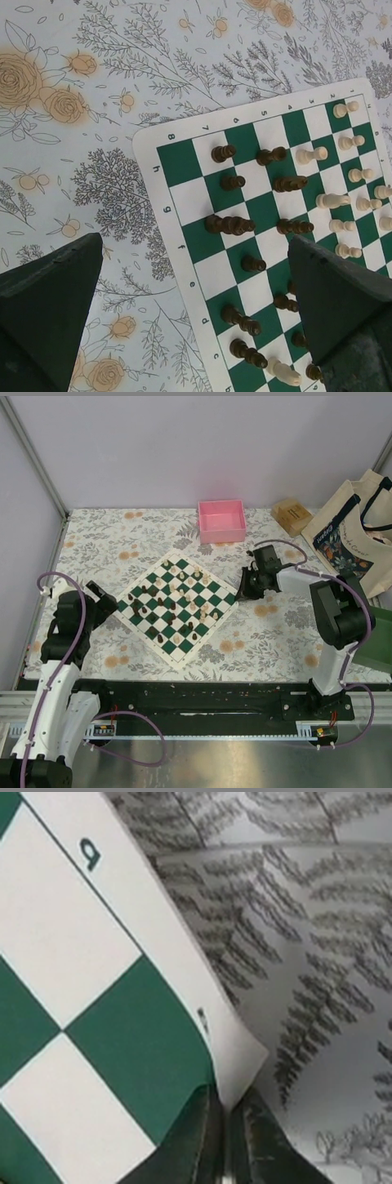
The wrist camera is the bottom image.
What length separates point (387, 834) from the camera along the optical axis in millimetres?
114

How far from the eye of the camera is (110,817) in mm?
138

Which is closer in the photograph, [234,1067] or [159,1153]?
[159,1153]

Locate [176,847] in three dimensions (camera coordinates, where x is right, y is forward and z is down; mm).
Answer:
(-3, 135, -25)

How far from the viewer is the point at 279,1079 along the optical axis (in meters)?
0.144

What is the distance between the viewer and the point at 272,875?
0.417 feet

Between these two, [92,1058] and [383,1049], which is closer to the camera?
[383,1049]

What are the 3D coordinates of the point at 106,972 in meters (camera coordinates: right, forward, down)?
(-0.018, 0.154, -0.003)

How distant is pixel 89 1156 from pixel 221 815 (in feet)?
0.311

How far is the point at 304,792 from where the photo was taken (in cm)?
11.8

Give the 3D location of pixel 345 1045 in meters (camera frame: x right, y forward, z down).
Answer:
(0.027, 0.133, 0.010)

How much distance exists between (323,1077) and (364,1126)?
12mm

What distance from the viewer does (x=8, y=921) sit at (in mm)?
163

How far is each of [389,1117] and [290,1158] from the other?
39 mm

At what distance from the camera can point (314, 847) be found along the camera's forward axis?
0.398ft

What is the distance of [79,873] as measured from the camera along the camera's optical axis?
14.7 cm

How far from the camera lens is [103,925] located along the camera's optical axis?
149 mm

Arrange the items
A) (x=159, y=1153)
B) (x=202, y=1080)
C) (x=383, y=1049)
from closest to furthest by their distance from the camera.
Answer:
(x=159, y=1153), (x=383, y=1049), (x=202, y=1080)

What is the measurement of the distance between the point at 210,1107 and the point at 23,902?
0.062m

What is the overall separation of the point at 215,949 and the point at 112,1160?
0.219 feet

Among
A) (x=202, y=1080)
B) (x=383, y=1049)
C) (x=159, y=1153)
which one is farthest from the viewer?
(x=202, y=1080)

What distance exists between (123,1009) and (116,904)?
0.92 inches

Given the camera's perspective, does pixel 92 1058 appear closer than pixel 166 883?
No
